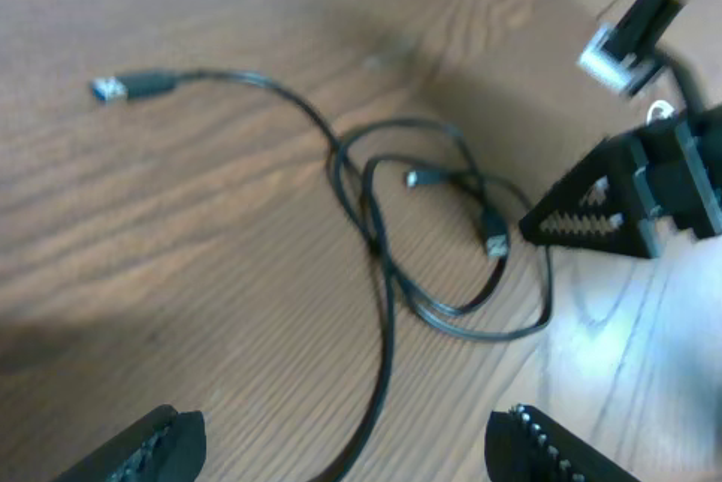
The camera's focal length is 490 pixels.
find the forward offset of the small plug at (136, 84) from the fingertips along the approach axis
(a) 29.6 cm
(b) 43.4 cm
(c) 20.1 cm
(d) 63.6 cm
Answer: c
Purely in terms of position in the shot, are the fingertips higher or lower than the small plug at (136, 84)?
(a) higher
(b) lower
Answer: b
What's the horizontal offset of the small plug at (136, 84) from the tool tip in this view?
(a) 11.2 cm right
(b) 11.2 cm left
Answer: b
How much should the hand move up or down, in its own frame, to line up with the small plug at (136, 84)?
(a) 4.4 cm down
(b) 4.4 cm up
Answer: b
